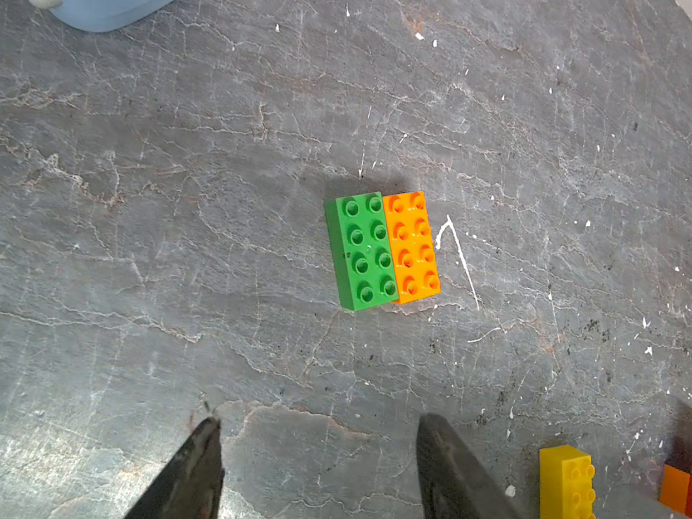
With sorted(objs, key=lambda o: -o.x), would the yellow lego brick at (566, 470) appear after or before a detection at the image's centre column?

Before.

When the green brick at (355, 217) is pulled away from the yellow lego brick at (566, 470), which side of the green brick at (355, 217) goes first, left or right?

Left.

